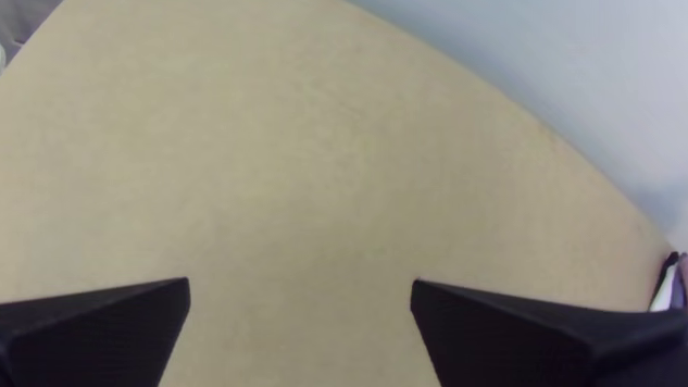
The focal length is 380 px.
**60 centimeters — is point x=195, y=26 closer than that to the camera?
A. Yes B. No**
A.

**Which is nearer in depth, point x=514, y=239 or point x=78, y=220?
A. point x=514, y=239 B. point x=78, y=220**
B.

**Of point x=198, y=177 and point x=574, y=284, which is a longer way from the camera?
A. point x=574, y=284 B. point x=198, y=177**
A.

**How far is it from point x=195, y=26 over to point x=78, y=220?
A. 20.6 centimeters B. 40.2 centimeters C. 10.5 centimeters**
A.

